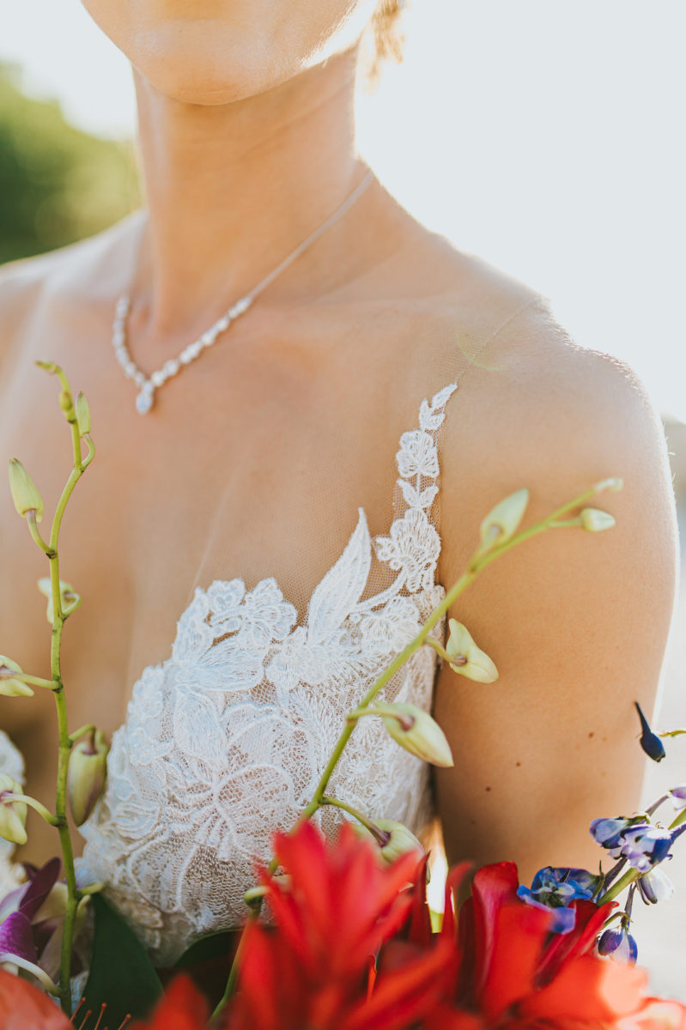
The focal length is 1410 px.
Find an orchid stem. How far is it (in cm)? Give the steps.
Location: (57, 691)
Edges: (57, 366), (63, 1010)
Apparent size = √((63 − 57)² + (1010 − 366)²) = 644 px
Actual size ≈ 25.0 cm
Depth = focal length × actual size / apparent size = 1410 × 25.0 / 644 = 54.7 cm
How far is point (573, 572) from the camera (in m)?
0.673
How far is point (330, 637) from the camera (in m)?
0.719
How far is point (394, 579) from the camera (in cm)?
72.3
